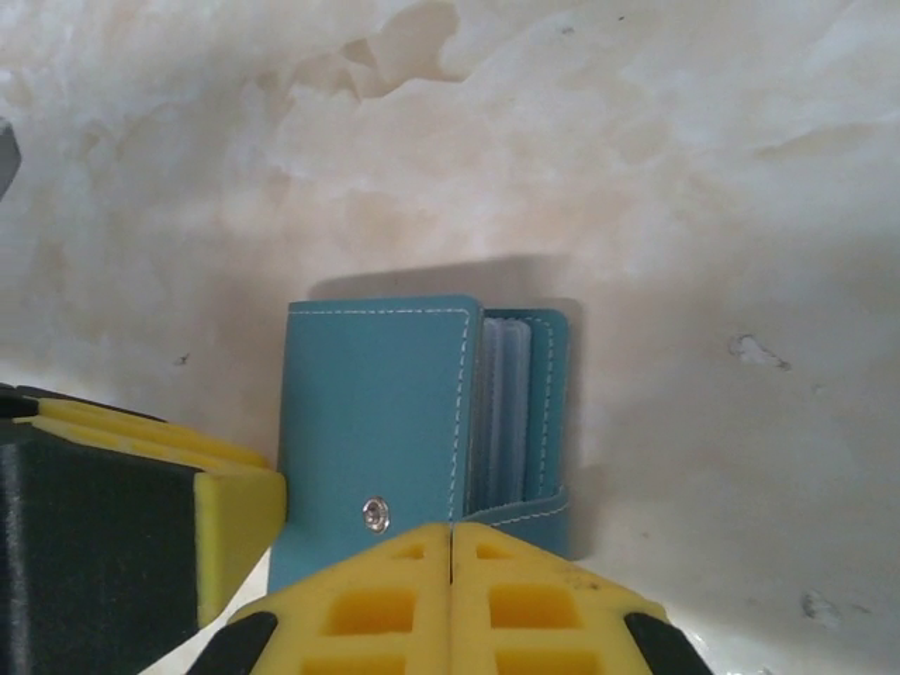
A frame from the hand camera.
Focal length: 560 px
> Advance the TCP 20 mm along its approach direction: would it remain short of the silver snap located at x=376, y=516? (Y/N)
Y
> Which way is the silver snap located at x=376, y=516 from the gripper, left or right?
I'd say left.
> how much the gripper must go left-right, up-down and front-back for touching the wallet located at x=423, y=404?
6 mm to the left, 7 mm up and 35 mm forward in the hand's frame.
